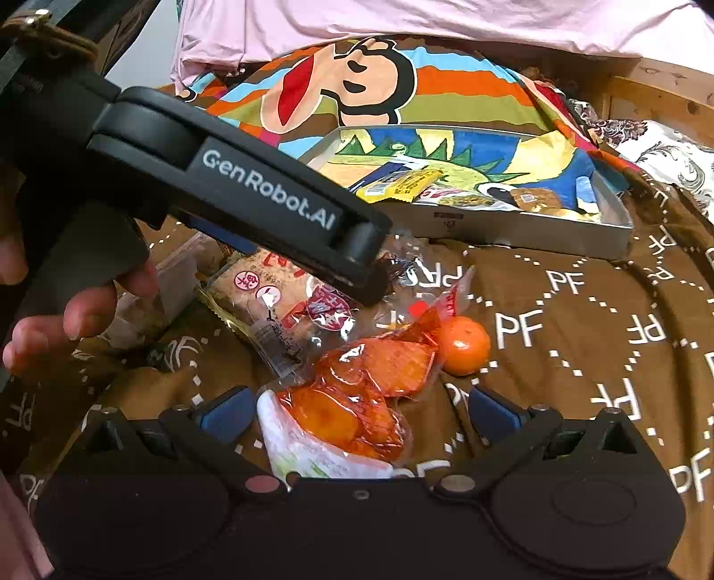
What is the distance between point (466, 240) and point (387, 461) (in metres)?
0.193

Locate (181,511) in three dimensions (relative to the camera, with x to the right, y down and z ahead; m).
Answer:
(-0.031, 0.035, 0.043)

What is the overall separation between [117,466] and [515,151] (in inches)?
19.83

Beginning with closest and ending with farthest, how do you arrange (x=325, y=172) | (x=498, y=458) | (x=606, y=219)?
1. (x=498, y=458)
2. (x=606, y=219)
3. (x=325, y=172)

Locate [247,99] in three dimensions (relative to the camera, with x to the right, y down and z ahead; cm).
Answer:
(-21.3, -38.9, 50.9)

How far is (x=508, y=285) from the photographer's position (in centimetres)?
21.4

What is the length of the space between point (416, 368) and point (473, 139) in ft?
1.280

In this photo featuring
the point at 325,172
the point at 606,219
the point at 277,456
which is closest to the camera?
the point at 277,456

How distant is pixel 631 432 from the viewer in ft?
0.208

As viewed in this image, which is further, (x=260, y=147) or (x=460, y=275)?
(x=460, y=275)

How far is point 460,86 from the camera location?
0.490m

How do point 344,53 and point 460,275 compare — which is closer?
point 460,275

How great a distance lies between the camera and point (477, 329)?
174 mm

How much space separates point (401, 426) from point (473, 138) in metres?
0.420

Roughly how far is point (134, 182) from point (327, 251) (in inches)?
2.01

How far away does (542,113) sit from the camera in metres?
0.448

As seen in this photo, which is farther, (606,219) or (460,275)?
(606,219)

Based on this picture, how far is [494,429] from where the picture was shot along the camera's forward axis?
0.102 meters

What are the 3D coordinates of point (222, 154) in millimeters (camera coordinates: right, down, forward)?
(-30, -33, 62)

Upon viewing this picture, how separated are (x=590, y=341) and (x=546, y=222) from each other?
0.108 metres

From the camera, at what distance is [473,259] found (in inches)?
9.40

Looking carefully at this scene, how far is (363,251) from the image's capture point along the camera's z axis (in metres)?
0.079

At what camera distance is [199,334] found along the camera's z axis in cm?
17.4
